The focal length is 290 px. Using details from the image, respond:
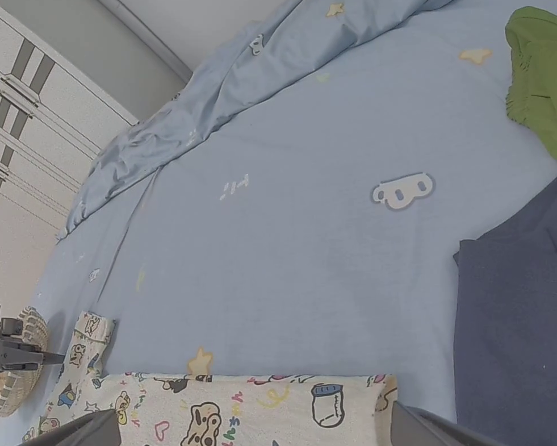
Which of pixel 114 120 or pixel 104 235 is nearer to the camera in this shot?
pixel 104 235

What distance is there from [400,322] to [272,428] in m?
0.114

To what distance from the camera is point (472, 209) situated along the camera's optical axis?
195mm

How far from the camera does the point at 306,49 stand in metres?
0.484

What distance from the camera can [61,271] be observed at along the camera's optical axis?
808 millimetres

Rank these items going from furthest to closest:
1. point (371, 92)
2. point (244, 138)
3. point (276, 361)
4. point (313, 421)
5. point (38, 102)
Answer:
point (38, 102) → point (244, 138) → point (371, 92) → point (276, 361) → point (313, 421)

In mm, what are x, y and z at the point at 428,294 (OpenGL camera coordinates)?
(99, -43, -179)

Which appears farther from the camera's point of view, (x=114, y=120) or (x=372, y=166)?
(x=114, y=120)

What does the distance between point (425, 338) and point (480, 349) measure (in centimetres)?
3.5

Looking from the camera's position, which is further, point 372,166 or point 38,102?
point 38,102

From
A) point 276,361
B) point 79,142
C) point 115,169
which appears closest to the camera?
point 276,361

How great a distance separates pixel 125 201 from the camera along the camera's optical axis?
2.348 feet

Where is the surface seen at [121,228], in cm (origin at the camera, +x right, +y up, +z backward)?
(-35.3, -0.5, -61.2)

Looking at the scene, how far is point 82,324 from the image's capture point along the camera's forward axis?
438 mm

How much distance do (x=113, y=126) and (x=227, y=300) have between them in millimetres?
1360

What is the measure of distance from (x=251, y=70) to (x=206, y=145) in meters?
0.169

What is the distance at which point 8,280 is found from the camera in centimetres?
186.6

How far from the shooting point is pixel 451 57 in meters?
0.304

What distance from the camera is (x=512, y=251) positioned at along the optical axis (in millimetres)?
154

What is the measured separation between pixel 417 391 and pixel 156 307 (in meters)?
0.313

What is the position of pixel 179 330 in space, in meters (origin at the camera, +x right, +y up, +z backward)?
(-0.108, -0.116, -0.295)

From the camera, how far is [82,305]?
51.2 cm

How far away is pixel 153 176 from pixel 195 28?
1.155m
